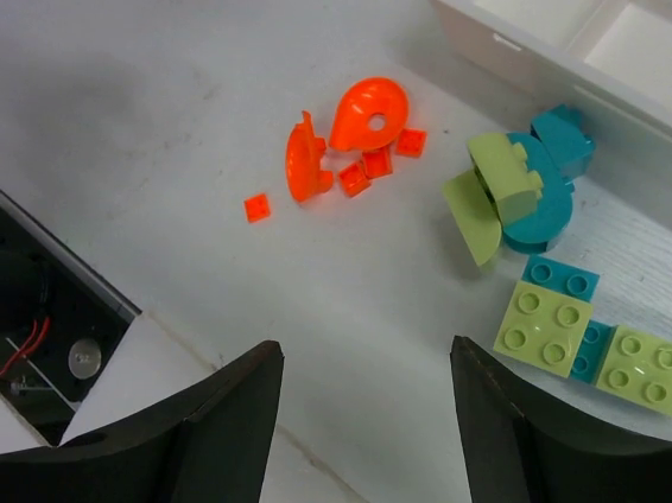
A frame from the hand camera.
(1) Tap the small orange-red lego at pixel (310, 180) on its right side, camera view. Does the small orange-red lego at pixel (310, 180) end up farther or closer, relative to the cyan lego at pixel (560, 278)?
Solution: farther
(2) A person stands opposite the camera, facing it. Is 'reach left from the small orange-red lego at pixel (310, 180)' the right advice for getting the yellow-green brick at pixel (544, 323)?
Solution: yes
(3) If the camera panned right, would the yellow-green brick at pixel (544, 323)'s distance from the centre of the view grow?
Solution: no
